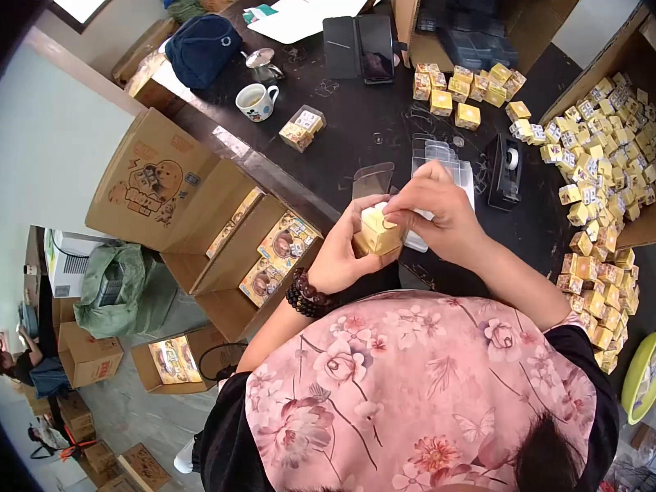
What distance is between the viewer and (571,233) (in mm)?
387

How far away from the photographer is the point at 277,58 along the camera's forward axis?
0.564m

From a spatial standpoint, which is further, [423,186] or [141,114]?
[141,114]

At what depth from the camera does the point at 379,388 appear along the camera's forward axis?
0.606 feet

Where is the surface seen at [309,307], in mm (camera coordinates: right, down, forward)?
(-24, 78, 313)

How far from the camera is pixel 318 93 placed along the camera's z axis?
0.523 metres

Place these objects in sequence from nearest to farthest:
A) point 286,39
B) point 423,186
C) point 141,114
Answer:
1. point 423,186
2. point 286,39
3. point 141,114

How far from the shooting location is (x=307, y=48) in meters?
0.547

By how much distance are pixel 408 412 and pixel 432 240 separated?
166 millimetres

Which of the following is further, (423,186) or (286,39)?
(286,39)

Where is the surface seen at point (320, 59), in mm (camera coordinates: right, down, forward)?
(-31, -499, 535)

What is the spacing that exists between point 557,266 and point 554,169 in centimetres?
24.4

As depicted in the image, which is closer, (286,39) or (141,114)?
(286,39)

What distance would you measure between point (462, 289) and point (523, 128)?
0.436m

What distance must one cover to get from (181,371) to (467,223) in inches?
46.74

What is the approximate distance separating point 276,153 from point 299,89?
0.188m

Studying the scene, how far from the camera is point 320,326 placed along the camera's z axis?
0.260 metres

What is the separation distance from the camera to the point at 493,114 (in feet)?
1.465

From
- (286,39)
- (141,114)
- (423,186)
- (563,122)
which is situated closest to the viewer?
(423,186)

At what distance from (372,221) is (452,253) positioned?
0.103 metres

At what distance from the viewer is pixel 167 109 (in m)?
1.433

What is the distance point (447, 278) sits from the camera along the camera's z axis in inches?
22.83

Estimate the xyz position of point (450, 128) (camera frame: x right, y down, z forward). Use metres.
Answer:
(0.265, -0.261, 0.463)
